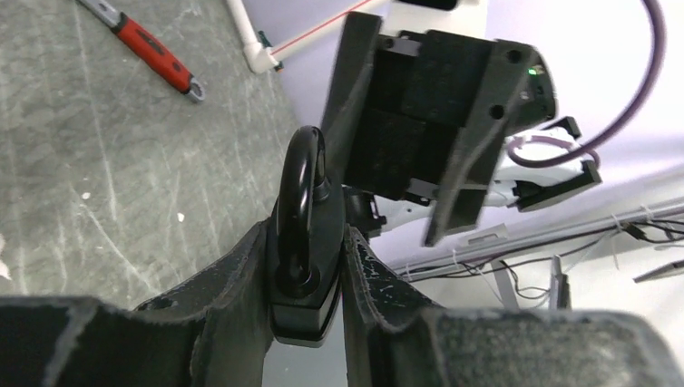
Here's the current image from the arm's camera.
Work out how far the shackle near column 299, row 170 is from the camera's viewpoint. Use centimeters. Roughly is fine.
11 centimeters
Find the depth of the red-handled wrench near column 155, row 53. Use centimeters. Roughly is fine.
44 centimeters
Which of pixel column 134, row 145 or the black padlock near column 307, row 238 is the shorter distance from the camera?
The black padlock near column 307, row 238
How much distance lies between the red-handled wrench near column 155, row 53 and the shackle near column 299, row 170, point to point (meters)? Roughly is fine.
0.42 meters
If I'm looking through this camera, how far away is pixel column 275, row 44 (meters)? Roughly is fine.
0.81 meters
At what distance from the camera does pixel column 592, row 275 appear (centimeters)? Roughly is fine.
99 centimeters
